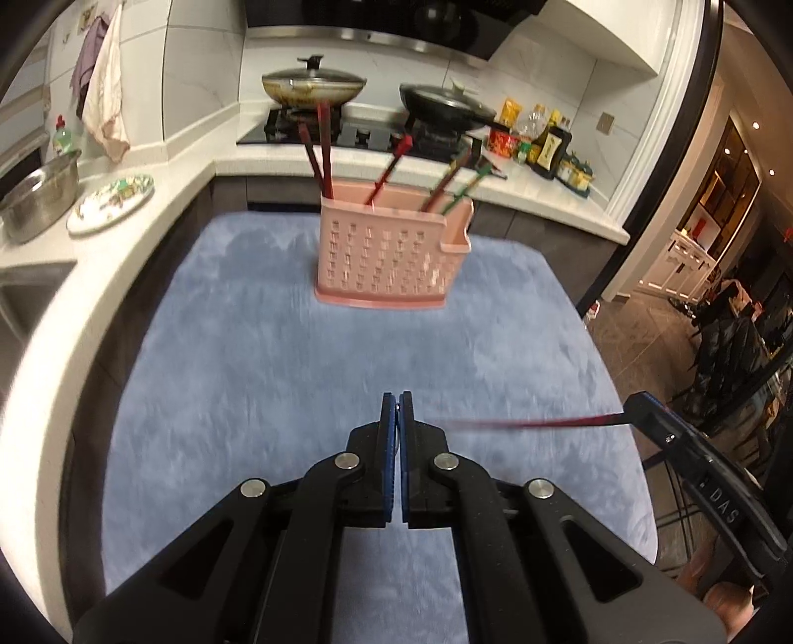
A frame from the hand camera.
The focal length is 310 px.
Quick one: is the perforated pink holder at pixel column 386, row 255 under 8 centimeters wide? (Y/N)
N
depth from camera for the blue cloth at pixel column 252, row 379
Close to 30 centimeters.
At what distance from the camera does the perforated pink holder at pixel column 386, row 255 appear?
That's 35 centimeters.
